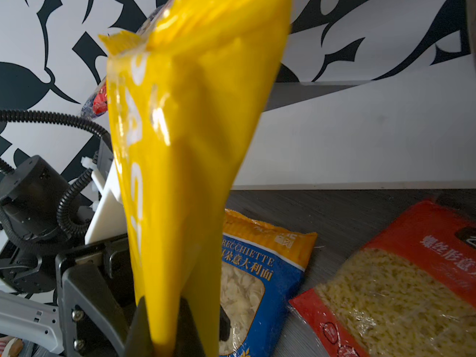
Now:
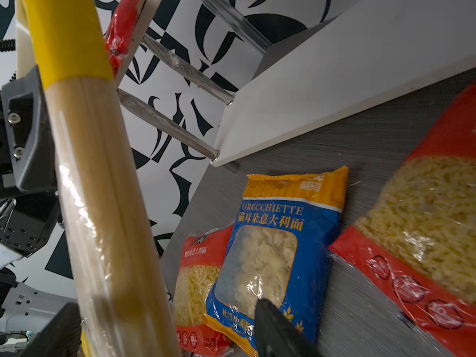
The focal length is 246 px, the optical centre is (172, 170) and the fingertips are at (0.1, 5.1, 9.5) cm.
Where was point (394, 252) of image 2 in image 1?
[344, 323]
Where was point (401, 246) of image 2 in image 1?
[350, 320]
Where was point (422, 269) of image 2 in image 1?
[362, 342]
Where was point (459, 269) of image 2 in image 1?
[390, 350]
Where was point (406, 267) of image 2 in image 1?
[351, 338]
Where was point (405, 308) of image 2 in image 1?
out of view
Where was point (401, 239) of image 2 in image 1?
[351, 314]
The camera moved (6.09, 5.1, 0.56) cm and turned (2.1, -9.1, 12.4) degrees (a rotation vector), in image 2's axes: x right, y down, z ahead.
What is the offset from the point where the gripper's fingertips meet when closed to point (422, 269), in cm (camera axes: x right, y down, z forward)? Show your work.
Match in image 1: (362, 342)
Lens distortion: small
Without the rotation = (362, 342) rotated by (-2.1, 9.1, -12.4) degrees = (484, 328)
Disparity in x = 484 - 422 = 62 px
Pixels from centre = 484 - 172 = 312 px
Depth = (focal length * move right - pixels from centre * move ahead) / disparity = (246 * 6.09 - 312 * 0.56) / 62 = (1498.14 - 174.72) / 62 = 1323.42 / 62 = 21.3 cm
Right of the camera ~ 21.8 cm
Down from the camera ~ 8.0 cm
Offset = (right, down, depth) - fingertips = (21.8, 8.0, 21.3) - (0.1, 5.1, 9.5) = (21.7, 2.9, 11.8) cm
Between the fingers? no
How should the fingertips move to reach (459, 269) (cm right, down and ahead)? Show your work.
Match in image 1: (390, 350)
Lens distortion: small
Without the rotation = (390, 350) rotated by (-2.1, 9.1, -12.4) degrees = (526, 334)
Disparity in x = 526 - 459 = 67 px
Pixels from centre = 526 - 172 = 354 px
Depth = (focal length * move right - pixels from centre * move ahead) / disparity = (246 * 6.09 - 354 * 0.56) / 67 = (1498.14 - 198.24) / 67 = 1299.9 / 67 = 19.4 cm
Right of the camera ~ 22.8 cm
Down from the camera ~ 7.3 cm
Offset = (right, down, depth) - fingertips = (22.8, 7.3, 19.4) - (0.1, 5.1, 9.5) = (22.7, 2.2, 9.9) cm
Between the fingers? no
